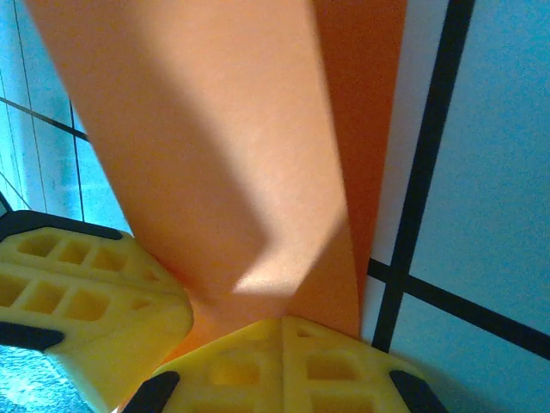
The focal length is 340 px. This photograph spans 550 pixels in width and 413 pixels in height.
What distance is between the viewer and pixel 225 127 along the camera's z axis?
7.7 cm

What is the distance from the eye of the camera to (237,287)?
10.0 cm

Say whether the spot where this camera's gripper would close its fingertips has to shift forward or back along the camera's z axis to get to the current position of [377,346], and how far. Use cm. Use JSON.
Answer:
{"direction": "back", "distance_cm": 1.8}

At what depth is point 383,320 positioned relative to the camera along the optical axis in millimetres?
72

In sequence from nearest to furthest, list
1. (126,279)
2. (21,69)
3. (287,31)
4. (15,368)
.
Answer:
(287,31), (15,368), (126,279), (21,69)

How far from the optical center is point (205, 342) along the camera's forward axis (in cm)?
12.6

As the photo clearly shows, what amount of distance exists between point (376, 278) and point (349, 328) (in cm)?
1.5

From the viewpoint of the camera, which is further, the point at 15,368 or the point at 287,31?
the point at 15,368

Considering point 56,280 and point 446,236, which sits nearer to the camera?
point 446,236

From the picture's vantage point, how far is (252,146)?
7.5 centimetres

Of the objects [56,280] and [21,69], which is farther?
[21,69]

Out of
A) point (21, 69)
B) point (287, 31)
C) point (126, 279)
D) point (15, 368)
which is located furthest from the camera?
point (21, 69)

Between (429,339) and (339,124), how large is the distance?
0.148 ft

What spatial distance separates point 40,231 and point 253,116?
3.64 inches

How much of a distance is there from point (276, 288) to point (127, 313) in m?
0.046

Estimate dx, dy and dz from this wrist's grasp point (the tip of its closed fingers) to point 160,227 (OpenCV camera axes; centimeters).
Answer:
(-3.9, -2.9, 1.7)

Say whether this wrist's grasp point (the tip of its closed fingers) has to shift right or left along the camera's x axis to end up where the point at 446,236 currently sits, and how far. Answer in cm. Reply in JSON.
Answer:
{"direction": "right", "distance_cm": 2.8}

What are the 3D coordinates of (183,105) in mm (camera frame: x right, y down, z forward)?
(-22, -25, 80)

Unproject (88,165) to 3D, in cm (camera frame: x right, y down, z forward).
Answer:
(-10.5, -2.5, 18.9)

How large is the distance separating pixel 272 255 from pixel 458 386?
0.047 meters

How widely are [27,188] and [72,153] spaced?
0.170 meters

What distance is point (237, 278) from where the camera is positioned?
0.320 ft

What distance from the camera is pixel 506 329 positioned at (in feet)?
0.183

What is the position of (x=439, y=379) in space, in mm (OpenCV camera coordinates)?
(32, 33, 66)

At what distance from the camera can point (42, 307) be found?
9.8 centimetres

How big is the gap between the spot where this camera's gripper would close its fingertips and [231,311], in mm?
21

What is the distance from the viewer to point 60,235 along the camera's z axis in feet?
0.384
